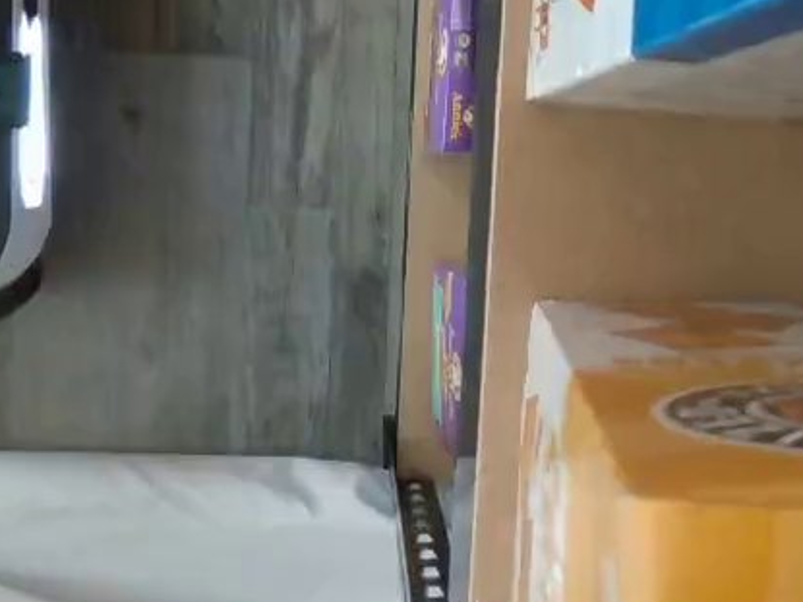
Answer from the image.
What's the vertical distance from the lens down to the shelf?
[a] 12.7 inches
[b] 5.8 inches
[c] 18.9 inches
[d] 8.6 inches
a
